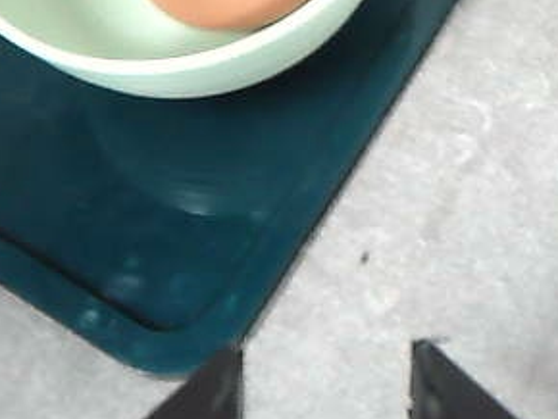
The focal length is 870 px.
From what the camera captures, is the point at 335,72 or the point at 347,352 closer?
the point at 347,352

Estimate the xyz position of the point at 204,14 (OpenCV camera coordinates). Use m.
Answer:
(-0.021, -0.056, 0.249)

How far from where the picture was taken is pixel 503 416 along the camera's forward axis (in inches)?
3.98

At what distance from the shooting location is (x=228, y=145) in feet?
0.90

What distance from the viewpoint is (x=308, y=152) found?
0.27 m

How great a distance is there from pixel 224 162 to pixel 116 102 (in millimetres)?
43

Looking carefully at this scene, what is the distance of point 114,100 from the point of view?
0.29 m

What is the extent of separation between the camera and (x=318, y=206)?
0.26m

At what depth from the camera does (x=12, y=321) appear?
10.66 inches

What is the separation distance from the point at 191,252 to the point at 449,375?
0.16 m

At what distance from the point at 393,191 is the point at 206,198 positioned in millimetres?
58

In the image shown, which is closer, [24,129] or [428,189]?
[428,189]

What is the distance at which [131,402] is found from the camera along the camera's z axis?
0.844 ft

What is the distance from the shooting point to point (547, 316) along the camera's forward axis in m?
0.25

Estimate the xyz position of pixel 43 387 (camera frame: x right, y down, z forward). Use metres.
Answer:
(-0.069, 0.052, 0.263)

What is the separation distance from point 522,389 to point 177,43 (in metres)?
0.15

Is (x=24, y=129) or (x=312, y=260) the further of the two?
(x=24, y=129)

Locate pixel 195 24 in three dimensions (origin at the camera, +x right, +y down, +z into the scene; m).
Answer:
(-0.025, -0.055, 0.255)

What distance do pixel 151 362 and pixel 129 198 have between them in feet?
0.17

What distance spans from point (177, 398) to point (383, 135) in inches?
6.93

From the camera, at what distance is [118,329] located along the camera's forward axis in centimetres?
25.6
